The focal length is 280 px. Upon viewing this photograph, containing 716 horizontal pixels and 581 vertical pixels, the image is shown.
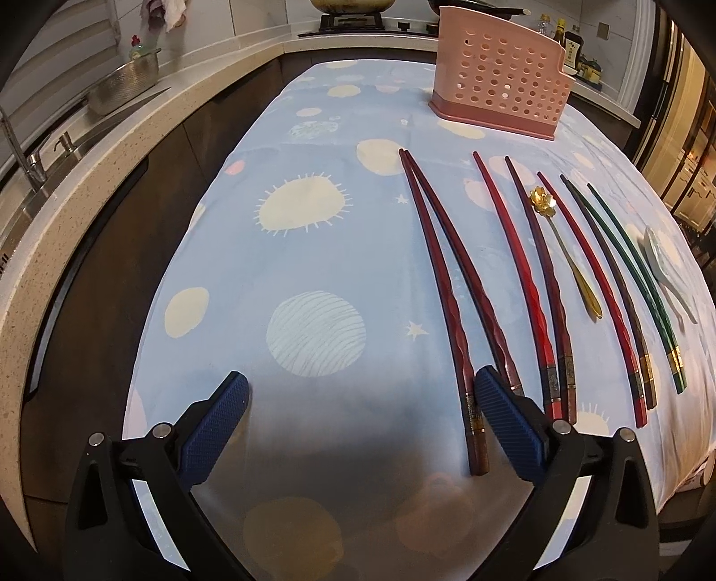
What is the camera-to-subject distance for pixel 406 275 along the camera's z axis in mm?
150

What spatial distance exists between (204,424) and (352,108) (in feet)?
1.101

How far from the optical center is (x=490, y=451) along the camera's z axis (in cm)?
10.0

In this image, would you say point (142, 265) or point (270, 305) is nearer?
point (270, 305)

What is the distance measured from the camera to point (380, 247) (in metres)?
0.161

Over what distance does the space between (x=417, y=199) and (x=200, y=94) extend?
391mm

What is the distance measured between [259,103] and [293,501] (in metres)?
0.719

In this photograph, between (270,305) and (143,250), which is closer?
(270,305)

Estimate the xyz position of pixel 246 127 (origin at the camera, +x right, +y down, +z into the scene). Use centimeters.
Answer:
(-24.5, -35.8, 49.0)

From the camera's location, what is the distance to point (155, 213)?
0.279 meters

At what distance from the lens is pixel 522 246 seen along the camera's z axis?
163 mm

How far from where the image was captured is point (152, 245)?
284mm

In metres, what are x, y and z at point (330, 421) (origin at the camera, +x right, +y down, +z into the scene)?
(-0.012, 0.057, 0.111)

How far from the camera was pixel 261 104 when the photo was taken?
53.1cm

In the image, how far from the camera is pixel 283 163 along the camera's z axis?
0.212m

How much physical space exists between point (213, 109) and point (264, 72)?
26.7 centimetres

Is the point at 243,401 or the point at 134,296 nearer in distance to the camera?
the point at 243,401
